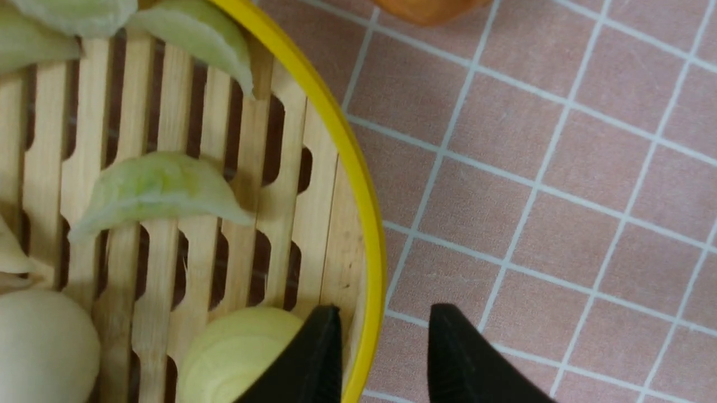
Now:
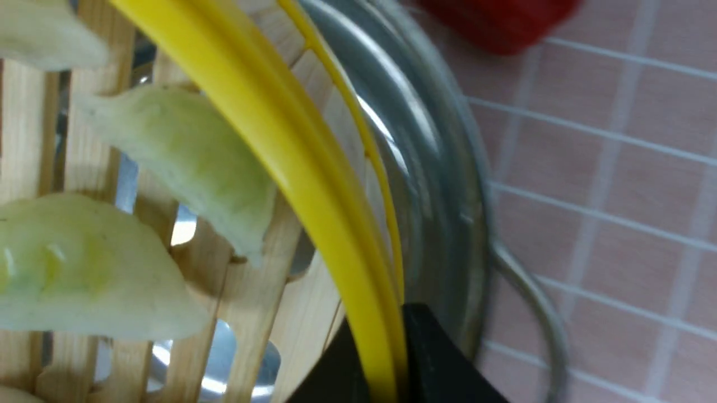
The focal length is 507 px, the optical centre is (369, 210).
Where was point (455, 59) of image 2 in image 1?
out of view
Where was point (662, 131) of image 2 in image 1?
out of view
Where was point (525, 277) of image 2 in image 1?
out of view
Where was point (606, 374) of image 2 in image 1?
out of view
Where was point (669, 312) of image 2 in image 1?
out of view
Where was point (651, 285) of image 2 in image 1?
out of view
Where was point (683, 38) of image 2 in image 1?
out of view
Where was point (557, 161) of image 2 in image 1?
out of view
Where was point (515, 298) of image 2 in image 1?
out of view
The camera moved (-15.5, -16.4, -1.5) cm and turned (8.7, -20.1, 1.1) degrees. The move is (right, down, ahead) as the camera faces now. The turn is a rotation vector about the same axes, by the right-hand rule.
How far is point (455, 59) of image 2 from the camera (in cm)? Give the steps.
Match in image 1: out of view, so can't triangulate
Depth ≈ 26.2 cm
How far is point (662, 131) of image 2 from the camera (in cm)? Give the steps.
Match in image 1: out of view, so can't triangulate
Depth ≈ 24.2 cm
